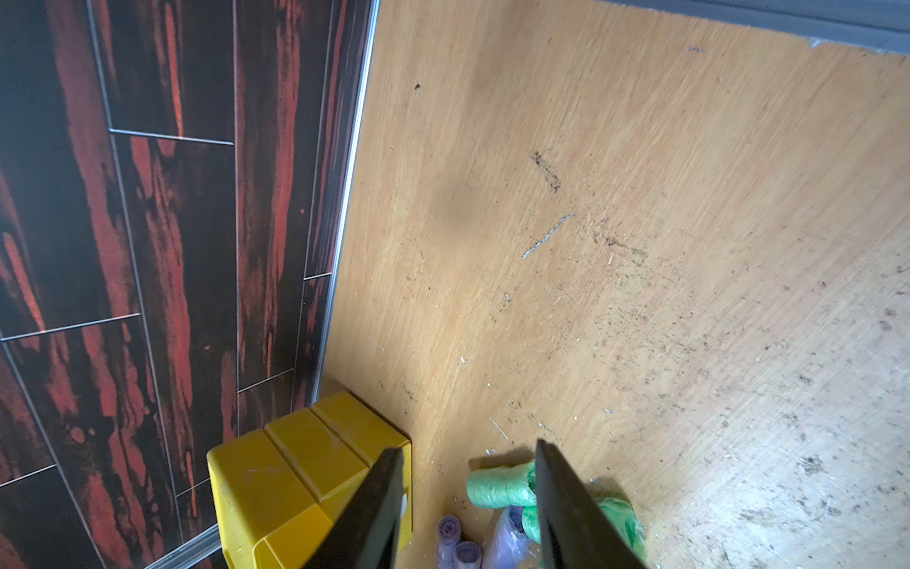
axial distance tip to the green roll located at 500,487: 160 millimetres
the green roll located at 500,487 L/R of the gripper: right
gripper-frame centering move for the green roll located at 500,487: 42 millimetres to the right; 261 millimetres down
